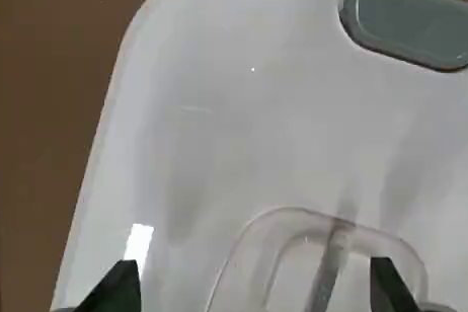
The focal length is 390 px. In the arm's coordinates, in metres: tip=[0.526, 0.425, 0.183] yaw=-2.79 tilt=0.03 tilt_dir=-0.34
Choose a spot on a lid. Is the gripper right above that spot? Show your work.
Lid: pixel (279, 110)
Spot straight below the gripper: (262, 238)
Error right in the image ~ 0.009 m
Error up in the image ~ 0.059 m
Image right, in the arm's axes = (cos(yaw), sin(yaw)) = (cos(-2.79), sin(-2.79)) = (-0.939, -0.344)
Image up, in the arm's axes = (-sin(yaw), cos(yaw)) = (0.344, -0.939)
Move = error right * image right + error up * image up = 0.009 * (-0.939, -0.344) + 0.059 * (0.344, -0.939) = (0.012, -0.058) m
Target = tip + move = (0.526, 0.425) + (0.012, -0.058) = (0.538, 0.367) m
Length of the move = sqrt(0.012**2 + (-0.058)**2) = 0.059 m
Lined up (within 0.02 m)? 0.059 >= 0.02, so no
